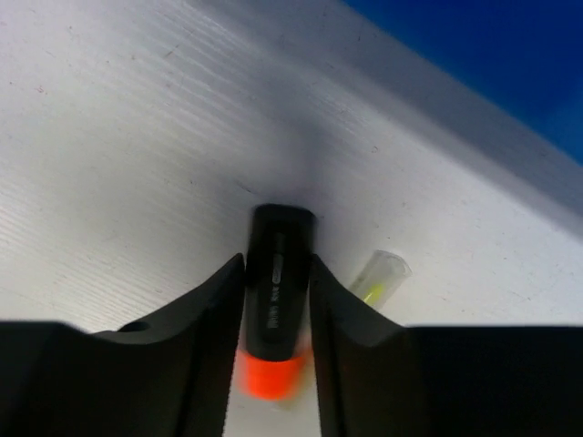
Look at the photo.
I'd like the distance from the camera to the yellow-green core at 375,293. 15.5 cm
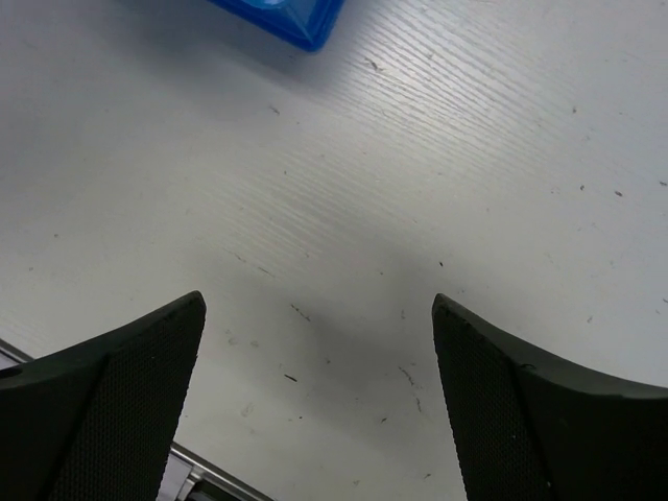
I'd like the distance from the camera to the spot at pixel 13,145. 26.8 cm
